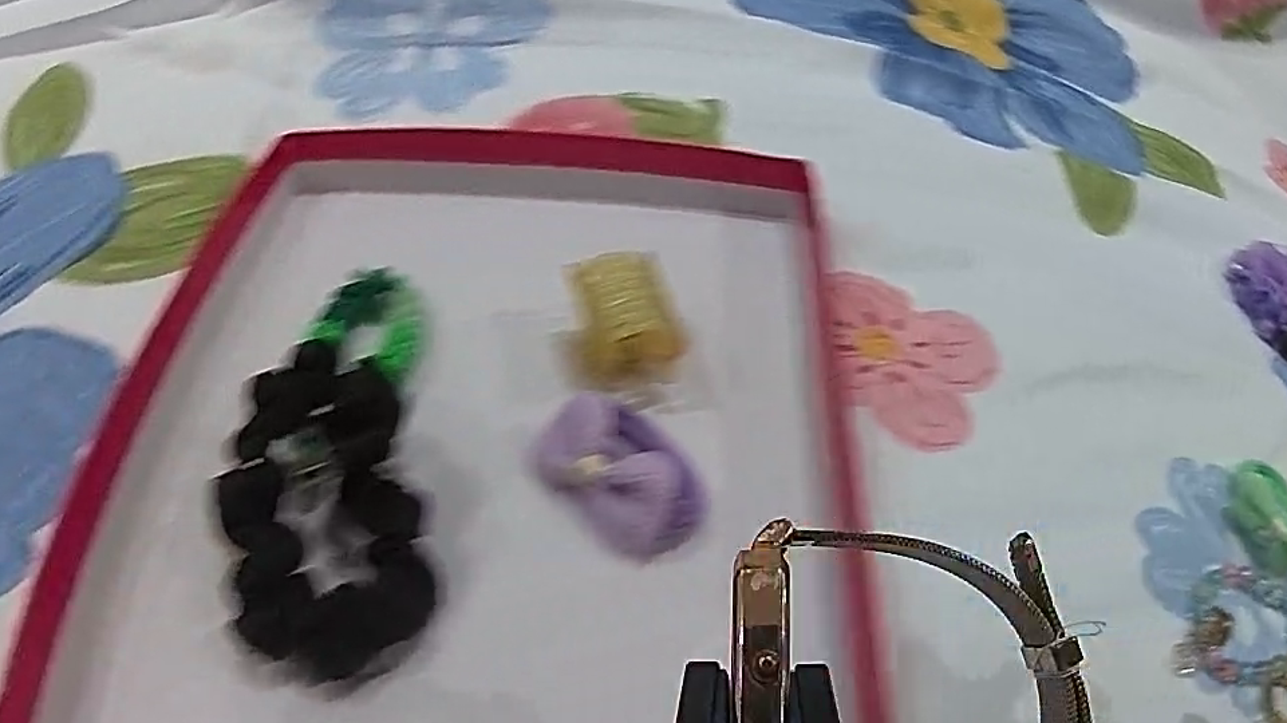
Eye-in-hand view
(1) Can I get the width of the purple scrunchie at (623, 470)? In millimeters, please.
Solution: Probably around 33 millimeters.
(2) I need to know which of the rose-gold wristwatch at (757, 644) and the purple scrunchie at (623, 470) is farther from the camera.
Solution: the purple scrunchie
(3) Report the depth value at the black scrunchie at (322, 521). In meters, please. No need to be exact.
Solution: Estimated at 0.19 meters.
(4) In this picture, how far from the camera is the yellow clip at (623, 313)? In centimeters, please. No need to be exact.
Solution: I'd estimate 24 centimeters.
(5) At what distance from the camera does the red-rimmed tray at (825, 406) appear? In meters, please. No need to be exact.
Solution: I'd estimate 0.25 meters.
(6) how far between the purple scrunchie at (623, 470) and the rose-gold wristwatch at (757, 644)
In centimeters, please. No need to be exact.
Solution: I get 11 centimeters.
